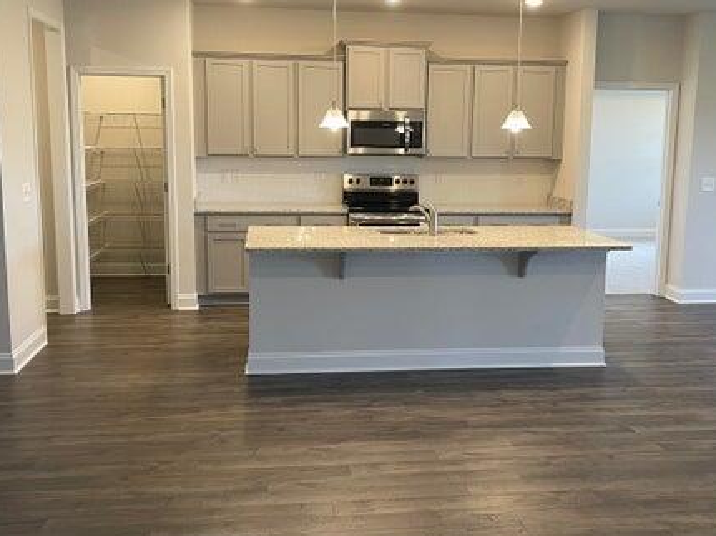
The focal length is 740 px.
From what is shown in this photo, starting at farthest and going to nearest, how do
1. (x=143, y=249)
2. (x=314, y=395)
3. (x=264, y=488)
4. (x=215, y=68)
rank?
(x=143, y=249) → (x=215, y=68) → (x=314, y=395) → (x=264, y=488)

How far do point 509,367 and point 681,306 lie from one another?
2.78 m

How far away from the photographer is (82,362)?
5.04 meters

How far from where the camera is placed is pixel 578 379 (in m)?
4.75

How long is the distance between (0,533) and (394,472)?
1.63m

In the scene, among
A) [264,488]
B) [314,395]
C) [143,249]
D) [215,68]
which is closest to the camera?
[264,488]

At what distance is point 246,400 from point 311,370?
615 mm

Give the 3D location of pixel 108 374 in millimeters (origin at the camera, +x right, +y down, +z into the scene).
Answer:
(-1602, 684, 4803)

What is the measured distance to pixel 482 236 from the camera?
191 inches

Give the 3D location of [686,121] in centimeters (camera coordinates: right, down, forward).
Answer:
(308, -137, 691)

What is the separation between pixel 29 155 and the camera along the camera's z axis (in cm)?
513

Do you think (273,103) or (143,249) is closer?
(273,103)

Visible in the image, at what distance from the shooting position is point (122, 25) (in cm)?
616

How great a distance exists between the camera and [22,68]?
4987 millimetres

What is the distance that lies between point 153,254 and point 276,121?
7.80 feet

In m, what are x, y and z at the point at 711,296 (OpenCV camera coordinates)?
(3.37, 0.27, 7.04)

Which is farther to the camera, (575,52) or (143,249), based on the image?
(143,249)

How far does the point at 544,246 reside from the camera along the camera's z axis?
4524 mm

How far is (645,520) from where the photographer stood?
9.80ft

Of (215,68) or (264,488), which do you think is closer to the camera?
(264,488)

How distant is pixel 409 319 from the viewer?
16.0 ft

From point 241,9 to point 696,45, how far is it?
4155mm

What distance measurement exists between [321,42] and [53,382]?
154 inches
